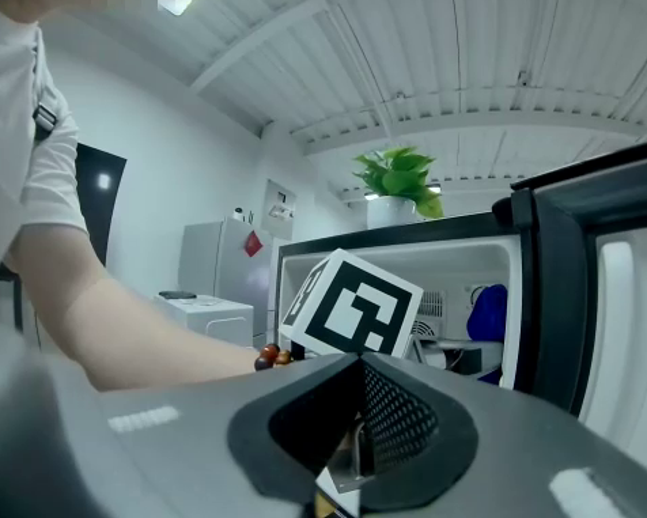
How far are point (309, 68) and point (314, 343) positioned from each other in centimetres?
220.1

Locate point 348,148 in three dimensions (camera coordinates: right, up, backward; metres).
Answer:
(0.292, 1.438, -2.466)

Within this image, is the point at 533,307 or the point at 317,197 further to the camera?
the point at 317,197

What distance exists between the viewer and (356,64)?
3.808 ft

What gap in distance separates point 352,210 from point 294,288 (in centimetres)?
387.7

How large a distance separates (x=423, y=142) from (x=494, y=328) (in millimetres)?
2792

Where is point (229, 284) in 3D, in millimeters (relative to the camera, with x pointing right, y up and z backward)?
(-654, -178, -1393)

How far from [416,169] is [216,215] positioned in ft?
6.43

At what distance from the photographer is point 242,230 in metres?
1.50

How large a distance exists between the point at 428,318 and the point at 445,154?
9.559ft

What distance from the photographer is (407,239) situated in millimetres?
189

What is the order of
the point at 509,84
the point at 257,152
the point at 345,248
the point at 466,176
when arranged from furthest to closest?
the point at 466,176, the point at 257,152, the point at 509,84, the point at 345,248

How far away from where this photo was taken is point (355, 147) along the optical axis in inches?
94.83

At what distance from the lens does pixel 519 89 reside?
3.229 ft

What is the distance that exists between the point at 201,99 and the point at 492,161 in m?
3.67

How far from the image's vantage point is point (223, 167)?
1.88 meters

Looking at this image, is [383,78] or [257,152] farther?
[257,152]

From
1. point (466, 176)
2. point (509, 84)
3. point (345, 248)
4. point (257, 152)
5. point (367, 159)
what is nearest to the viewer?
point (345, 248)

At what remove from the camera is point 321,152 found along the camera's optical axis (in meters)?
2.56

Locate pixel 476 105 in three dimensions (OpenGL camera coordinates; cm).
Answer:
(146.9, 156.6, -139.4)

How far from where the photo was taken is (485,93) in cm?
120.8

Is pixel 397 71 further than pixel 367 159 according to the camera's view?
Yes

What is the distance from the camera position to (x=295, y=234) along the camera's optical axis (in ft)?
8.66
